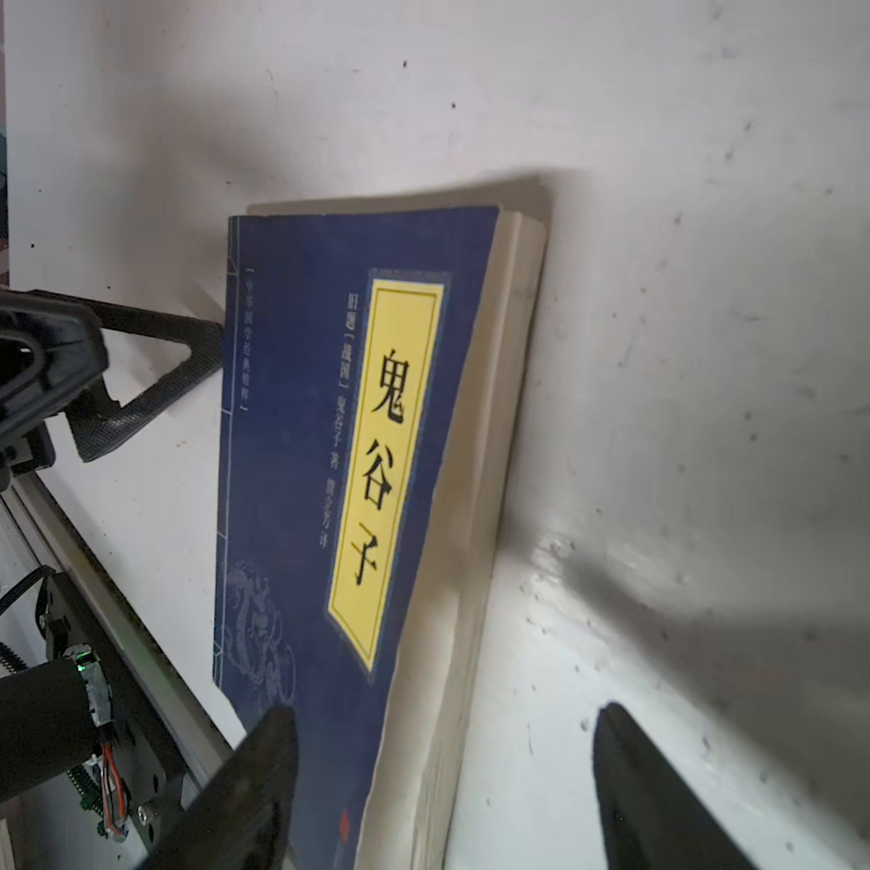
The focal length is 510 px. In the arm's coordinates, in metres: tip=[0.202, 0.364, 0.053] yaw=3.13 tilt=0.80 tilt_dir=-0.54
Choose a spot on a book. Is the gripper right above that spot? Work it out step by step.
Book: pixel (381, 309)
Where the gripper would land: (552, 643)
Offset right in the image ≈ -0.040 m
Offset up in the image ≈ 0.079 m
Image right, in the arm's axes = (cos(yaw), sin(yaw)) = (cos(3.13), sin(3.13)) = (-1.000, 0.012)
Image up, in the arm's axes = (-sin(yaw), cos(yaw)) = (-0.012, -1.000)
Move = offset right × image right + offset up × image up = -0.040 × (-1.000, 0.012) + 0.079 × (-0.012, -1.000) = (0.039, -0.079) m
New position = tip + move = (0.202, 0.364) + (0.039, -0.079) = (0.241, 0.285) m
Length of the move = √(0.039² + (-0.079)²) = 0.088 m
Lined up (within 0.02 m)? 0.088 ≥ 0.02, so no
